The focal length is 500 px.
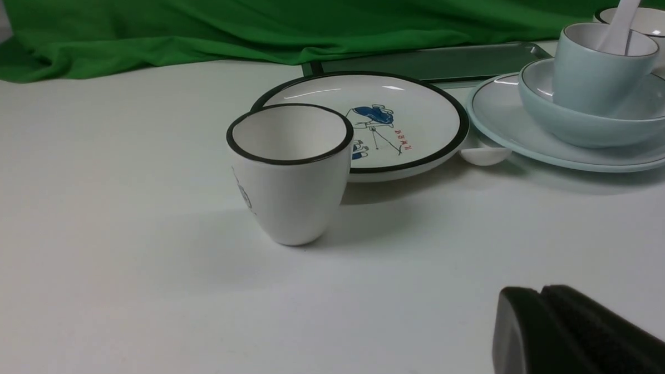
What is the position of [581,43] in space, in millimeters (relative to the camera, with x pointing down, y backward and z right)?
(-122, -429, 212)

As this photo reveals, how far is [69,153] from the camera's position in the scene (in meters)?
0.461

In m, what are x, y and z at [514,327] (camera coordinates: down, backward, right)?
(0.029, -0.102, 0.037)

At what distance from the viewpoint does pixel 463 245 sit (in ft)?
1.139

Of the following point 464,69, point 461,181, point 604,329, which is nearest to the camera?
point 604,329

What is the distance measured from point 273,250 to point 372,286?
75 mm

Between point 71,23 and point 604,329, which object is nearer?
point 604,329

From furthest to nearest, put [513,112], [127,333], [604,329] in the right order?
[513,112], [127,333], [604,329]

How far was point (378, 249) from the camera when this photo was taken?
13.61 inches

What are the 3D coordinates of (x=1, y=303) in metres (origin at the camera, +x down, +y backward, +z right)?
(0.072, -0.312, -0.202)

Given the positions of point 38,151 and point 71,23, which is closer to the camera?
point 38,151

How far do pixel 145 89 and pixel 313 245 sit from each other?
13.21 inches

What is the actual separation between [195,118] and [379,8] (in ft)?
0.831

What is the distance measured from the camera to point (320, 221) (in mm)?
330

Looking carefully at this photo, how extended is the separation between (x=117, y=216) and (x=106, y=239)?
2.6cm

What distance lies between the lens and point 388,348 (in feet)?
0.912

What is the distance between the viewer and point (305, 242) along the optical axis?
34.6 centimetres

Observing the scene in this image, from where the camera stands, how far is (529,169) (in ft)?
1.399

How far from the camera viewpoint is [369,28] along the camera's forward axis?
0.611m

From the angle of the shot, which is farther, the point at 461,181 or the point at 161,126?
the point at 161,126

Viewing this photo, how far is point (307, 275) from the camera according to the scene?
327mm

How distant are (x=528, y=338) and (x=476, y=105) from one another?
40.7 cm

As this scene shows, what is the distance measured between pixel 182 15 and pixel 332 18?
0.571ft
